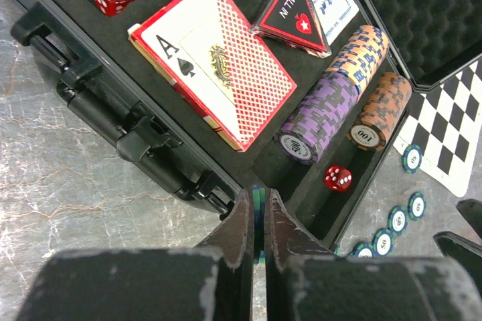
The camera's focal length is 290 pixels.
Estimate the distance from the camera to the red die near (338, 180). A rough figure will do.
25 centimetres.
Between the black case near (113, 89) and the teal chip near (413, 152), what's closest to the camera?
The black case.
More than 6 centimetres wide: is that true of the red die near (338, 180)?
No.
